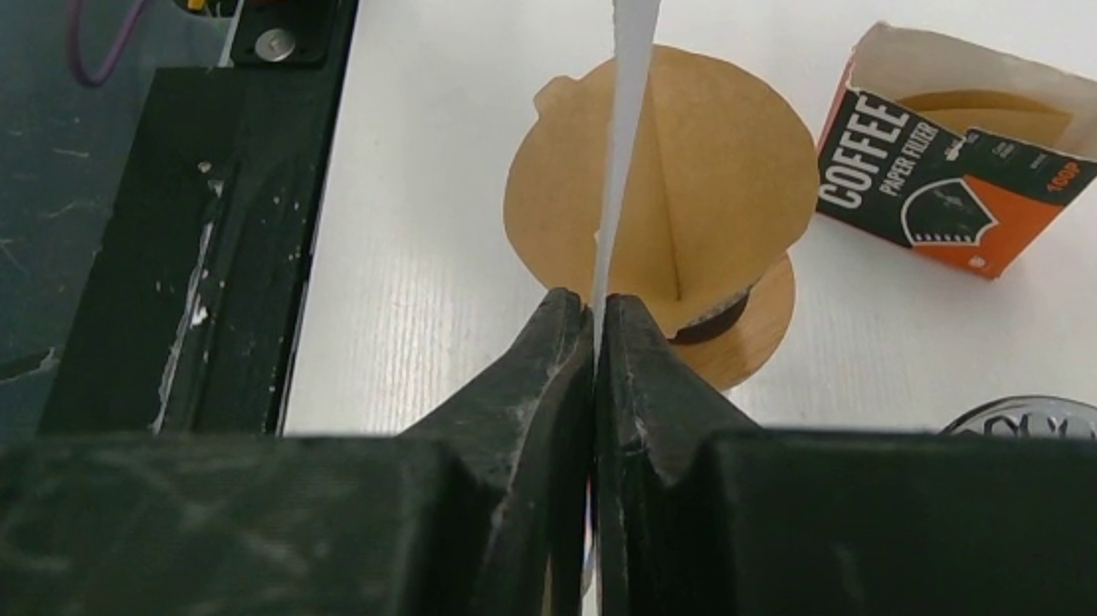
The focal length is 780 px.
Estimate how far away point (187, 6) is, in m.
0.593
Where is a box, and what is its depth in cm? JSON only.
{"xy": [957, 145], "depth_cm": 40.2}
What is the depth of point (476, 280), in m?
0.494
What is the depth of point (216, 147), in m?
0.535
